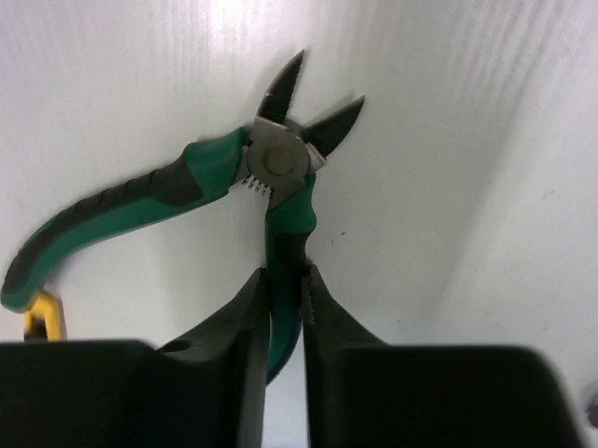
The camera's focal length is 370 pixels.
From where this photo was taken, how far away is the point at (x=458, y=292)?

about 15.5 cm

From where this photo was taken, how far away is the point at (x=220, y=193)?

about 12.4 cm

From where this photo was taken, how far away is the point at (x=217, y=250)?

about 14.7 cm

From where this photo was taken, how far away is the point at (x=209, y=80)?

about 11.0 cm

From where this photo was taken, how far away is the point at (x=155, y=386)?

about 3.4 cm

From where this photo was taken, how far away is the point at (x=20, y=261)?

about 14.6 cm

